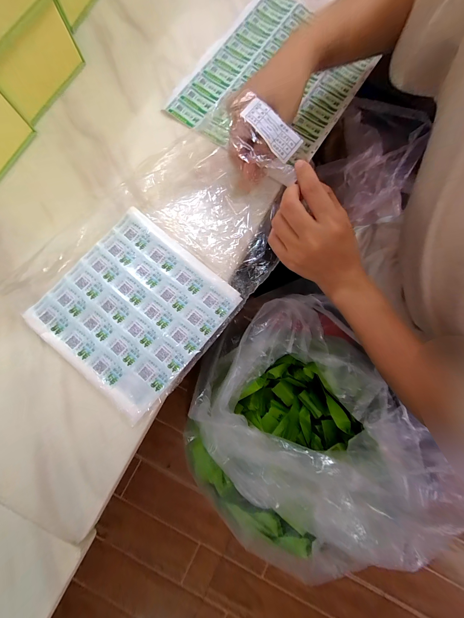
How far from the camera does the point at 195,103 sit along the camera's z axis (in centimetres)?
31.9

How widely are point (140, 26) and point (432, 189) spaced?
1.488ft

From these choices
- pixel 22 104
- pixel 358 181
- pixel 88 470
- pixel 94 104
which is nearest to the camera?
pixel 88 470

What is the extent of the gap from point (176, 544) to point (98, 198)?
1.150 meters

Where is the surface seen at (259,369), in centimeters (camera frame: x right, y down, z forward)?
(4.3, 9.5, 37.3)

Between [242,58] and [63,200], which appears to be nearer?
[63,200]

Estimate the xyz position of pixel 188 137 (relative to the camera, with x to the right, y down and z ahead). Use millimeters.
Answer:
(-56, -222, 308)

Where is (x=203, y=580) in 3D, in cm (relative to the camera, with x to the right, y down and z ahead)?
(-10.1, 95.5, 83.6)

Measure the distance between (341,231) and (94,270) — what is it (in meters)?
0.263

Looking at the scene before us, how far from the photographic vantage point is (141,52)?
0.334 metres

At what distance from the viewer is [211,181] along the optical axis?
29.7 cm

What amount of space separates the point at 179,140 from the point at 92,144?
4.55 inches

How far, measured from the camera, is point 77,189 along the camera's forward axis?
0.981ft

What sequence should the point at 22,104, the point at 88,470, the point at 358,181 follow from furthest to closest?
the point at 358,181 → the point at 22,104 → the point at 88,470

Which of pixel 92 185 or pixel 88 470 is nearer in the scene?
pixel 88 470

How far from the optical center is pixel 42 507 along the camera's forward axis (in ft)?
0.778

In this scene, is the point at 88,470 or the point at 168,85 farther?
the point at 168,85

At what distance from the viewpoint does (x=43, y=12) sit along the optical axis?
258 millimetres

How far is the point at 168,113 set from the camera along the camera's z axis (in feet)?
1.031

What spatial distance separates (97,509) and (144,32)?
23.90 inches

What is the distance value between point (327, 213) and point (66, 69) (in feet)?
1.271

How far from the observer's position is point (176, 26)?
0.342 m

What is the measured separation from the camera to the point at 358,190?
673mm
